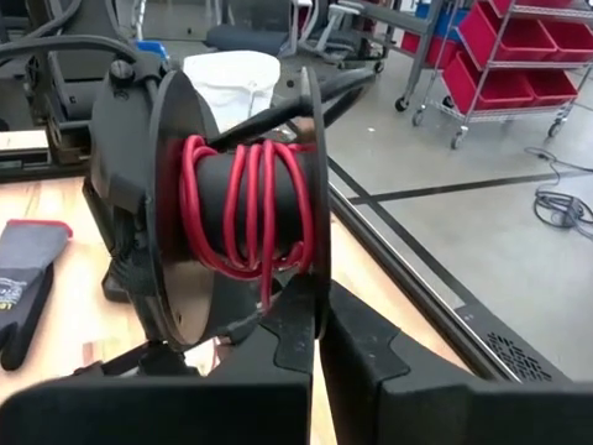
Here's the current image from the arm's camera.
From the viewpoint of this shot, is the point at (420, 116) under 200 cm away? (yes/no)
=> No
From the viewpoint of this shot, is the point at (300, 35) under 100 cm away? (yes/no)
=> No
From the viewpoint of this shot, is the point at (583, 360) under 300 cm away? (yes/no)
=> Yes
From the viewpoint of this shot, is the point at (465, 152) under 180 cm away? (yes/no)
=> No
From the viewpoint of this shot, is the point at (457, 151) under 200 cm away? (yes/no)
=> No
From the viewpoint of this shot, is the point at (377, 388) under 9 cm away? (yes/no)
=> Yes
